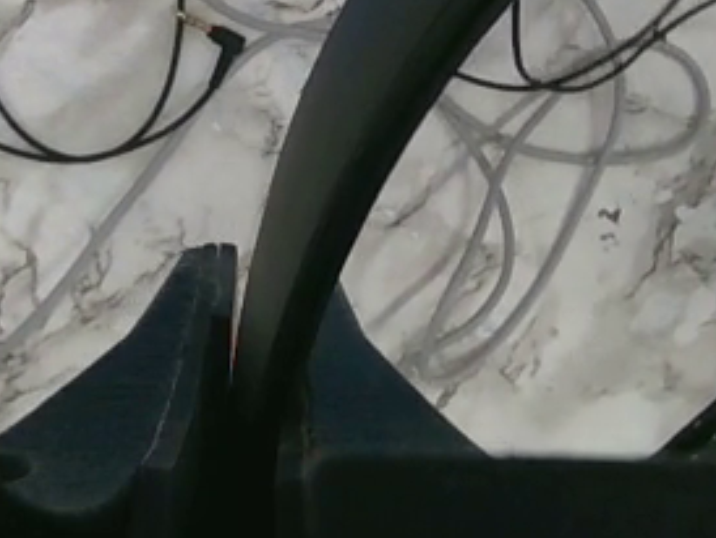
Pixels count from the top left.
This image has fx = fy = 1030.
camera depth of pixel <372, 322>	40.8 centimetres
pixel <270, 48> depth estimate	38.5 centimetres
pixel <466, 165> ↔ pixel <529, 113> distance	3.4 centimetres
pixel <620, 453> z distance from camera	44.3 centimetres
